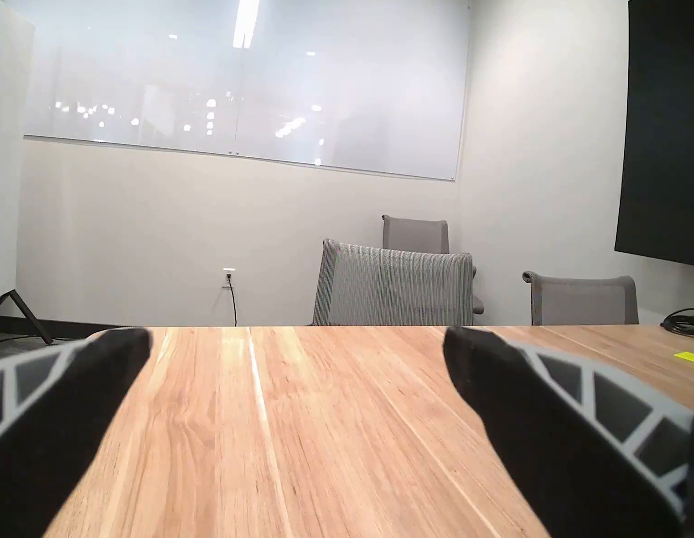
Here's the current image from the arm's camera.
Prompt: So is the spot at pixel column 199, row 454 further from the camera than 0.6 m, would you say? True or false?
Response: False.

Prompt: Would you say the spot at pixel column 185, row 259 sits under 1 m away from the camera? True or false?
Response: False.

Prompt: Tell me the distance from the viewpoint to the spot at pixel column 479, row 264. Report lengths in m. Just the number.
Response: 2.8

Prompt: Could you estimate how far the spot at pixel column 453, row 183 is from the camera in m? Just the number.
Response: 3.0

Prompt: distance from camera to the spot at pixel column 162, row 235 in m? Just the number.
Response: 2.6

Prompt: How much distance separates the camera from the spot at pixel column 244, row 253 in m? Just the number.
Response: 2.7

Prompt: What's the distance from my viewpoint to the spot at pixel column 89, row 174 in m? Just the number.
Response: 2.4

Prompt: Using depth, how far is the spot at pixel column 479, row 264 from the spot at pixel column 185, row 259 in m? Just the number.
Response: 1.8

